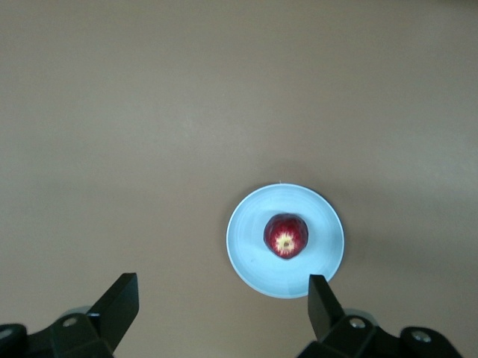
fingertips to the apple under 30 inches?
yep
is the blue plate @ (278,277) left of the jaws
nope
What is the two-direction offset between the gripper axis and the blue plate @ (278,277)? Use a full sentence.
Move the gripper 3.0 inches to the right and 5.4 inches down.
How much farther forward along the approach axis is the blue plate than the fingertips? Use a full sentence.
Projected onto the approach axis, the distance from the fingertips to the blue plate comes to 13.3 inches.
